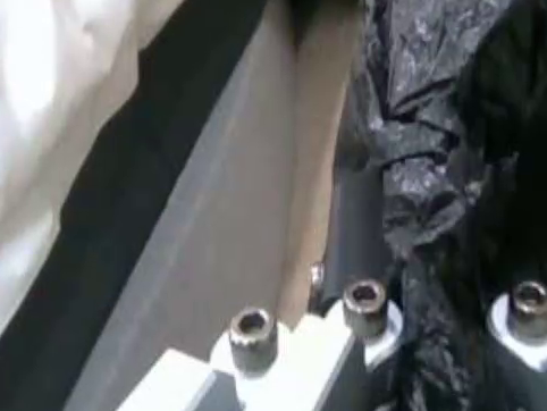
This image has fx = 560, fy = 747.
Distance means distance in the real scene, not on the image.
Operator: how far apart the spot at pixel <246, 111> and the spot at pixel <264, 295>
Robot: Close to 18.5 centimetres.
Operator: Checking: how far is the spot at pixel <524, 39> from my camera right now?
Robot: 11.0 centimetres, roughly.
Operator: Not the pixel distance, the real one: how far is the spot at pixel <199, 9> from the spot at pixel <119, 360>?
Robot: That's roughly 36.5 centimetres.
Operator: How far into the scene is the spot at pixel <76, 85>, counting from the camera?
Robot: It's 47.1 centimetres away.
Operator: I need to know: is the spot at pixel <199, 9> nearer the camera than the spot at pixel <119, 360> is? (Y/N)
Robot: N
Operator: Say the depth of the spot at pixel <264, 295>.
Robot: It's about 69.1 centimetres away.
